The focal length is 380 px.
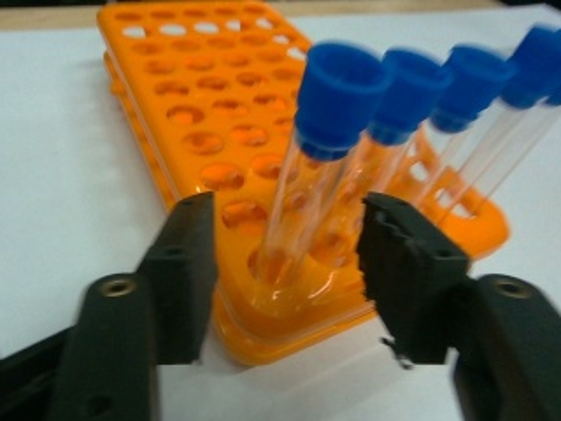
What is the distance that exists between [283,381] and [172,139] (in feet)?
0.36

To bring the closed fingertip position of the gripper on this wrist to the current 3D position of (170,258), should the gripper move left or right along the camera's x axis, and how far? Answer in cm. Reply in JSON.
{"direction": "left", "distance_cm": 2.3}

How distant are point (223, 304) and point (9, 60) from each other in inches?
10.43

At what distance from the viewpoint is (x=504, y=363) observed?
2.33 inches

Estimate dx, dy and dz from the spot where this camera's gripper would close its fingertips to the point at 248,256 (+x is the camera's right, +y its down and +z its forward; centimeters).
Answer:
(-1.3, 0.9, 1.5)

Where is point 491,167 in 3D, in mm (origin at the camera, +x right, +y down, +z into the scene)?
(76, -16, 142)

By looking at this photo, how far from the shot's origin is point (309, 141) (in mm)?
69

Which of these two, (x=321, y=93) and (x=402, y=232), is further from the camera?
(x=402, y=232)

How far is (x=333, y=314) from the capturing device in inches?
4.98

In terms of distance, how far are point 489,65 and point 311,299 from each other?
8.1 cm

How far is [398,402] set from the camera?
6.02 inches

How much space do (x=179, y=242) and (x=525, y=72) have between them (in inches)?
4.16

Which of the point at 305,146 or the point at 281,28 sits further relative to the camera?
the point at 281,28

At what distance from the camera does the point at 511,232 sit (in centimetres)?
23.6

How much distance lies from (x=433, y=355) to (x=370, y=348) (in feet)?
0.29

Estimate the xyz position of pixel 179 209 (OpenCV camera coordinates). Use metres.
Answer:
(-0.024, 0.000, 0.091)

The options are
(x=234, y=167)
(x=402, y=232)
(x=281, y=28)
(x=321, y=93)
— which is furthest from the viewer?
(x=281, y=28)

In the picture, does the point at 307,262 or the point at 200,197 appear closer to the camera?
the point at 200,197

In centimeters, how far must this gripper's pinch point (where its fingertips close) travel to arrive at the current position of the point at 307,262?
2.2

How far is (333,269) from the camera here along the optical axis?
13.2 centimetres

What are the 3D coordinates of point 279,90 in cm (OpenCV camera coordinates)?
(-0.1, -6.4, 20.3)

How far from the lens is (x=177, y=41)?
22.4 centimetres

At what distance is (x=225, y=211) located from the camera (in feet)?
0.46

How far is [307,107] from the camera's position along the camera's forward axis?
0.211 feet

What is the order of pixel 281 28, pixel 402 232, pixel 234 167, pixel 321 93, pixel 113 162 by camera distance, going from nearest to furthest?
pixel 321 93 < pixel 402 232 < pixel 234 167 < pixel 113 162 < pixel 281 28

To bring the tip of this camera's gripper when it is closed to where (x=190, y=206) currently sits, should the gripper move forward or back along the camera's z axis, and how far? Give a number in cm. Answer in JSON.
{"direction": "back", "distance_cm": 2.1}

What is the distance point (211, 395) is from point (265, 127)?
0.12 m
